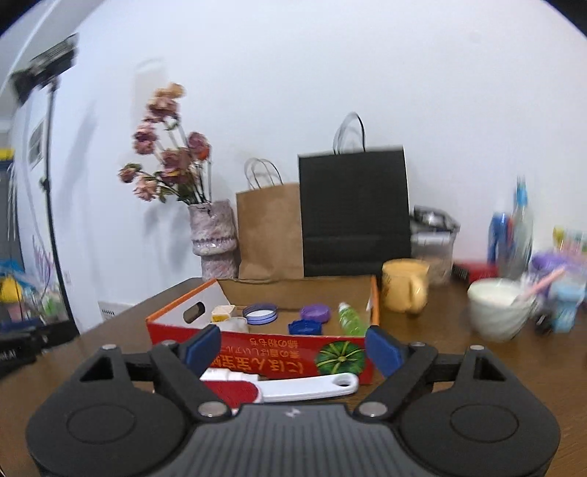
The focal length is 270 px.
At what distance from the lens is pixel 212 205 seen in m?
0.703

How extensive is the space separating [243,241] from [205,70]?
0.611m

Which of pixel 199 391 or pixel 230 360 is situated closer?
pixel 199 391

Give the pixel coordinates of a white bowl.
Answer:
[498,308]

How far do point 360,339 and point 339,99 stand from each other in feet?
2.078

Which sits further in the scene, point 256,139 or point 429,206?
point 256,139

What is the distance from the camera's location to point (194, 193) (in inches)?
28.37

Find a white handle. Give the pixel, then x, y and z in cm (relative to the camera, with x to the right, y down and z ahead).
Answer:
(312, 387), at (1.9, 13.3, 27.5)

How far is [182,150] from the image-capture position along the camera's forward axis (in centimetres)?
59.8

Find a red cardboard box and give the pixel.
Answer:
(257, 349)

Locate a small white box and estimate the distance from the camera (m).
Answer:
(227, 376), 0.295 m

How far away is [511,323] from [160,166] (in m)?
1.066

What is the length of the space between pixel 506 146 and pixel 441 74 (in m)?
0.262

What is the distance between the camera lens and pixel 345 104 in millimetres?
632

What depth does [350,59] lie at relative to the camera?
588 millimetres

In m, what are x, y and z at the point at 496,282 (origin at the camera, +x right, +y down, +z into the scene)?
(0.348, 0.032, 0.378)

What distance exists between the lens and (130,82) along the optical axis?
0.811 metres

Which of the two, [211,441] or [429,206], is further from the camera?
[429,206]

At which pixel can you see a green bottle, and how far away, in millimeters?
(350,319), 412 millimeters

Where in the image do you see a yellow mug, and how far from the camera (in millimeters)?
[404,286], 467 millimeters

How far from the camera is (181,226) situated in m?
0.887

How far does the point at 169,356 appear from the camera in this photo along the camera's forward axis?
3.13 inches

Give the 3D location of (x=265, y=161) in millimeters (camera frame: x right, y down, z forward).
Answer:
(-84, -292, 738)
